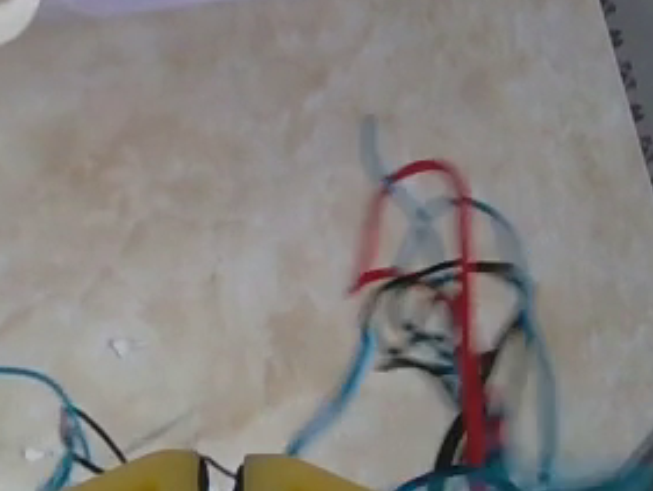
How much distance separates the camera from the spot at [126, 201]? Answer in centimetres. Round it. Spell it out.
=> thirty-five centimetres
From the camera's viewpoint, is the spot at [465, 212] closer in than the spot at [319, 145]?
=> no
Which object has the greater depth, the spot at [368, 166] or the spot at [5, 59]?
=> the spot at [368, 166]
I need to know if the spot at [84, 422] is closer than 50 centimetres to the camera.
=> yes
What's the depth to the spot at [226, 464]? Answer in centimetres. Round it. Spell it out.
=> thirty-eight centimetres
